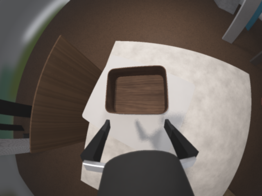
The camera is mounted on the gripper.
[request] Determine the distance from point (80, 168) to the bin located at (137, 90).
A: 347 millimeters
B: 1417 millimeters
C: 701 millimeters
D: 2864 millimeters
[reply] B
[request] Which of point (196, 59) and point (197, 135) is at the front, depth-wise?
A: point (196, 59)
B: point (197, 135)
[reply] B
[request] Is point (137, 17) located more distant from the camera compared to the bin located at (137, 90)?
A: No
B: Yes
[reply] B
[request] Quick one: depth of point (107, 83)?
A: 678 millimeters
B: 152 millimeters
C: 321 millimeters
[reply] C
